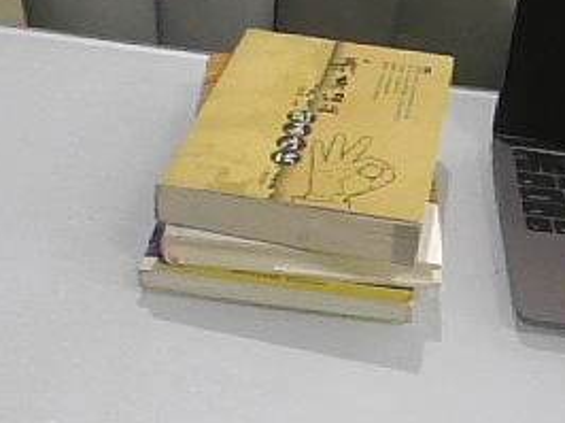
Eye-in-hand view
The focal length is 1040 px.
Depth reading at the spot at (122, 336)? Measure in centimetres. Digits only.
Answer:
55.8
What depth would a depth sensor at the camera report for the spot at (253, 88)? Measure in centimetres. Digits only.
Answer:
66.4
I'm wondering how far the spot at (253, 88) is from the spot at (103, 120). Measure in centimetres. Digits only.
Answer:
13.0
